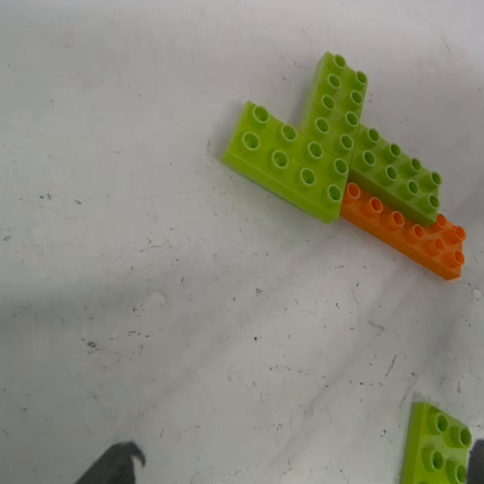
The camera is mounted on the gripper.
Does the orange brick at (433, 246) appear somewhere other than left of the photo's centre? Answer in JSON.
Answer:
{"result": "yes"}
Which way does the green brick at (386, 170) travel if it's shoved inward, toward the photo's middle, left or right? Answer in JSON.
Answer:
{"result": "left"}
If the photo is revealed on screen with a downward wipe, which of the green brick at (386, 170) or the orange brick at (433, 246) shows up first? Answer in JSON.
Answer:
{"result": "the green brick"}
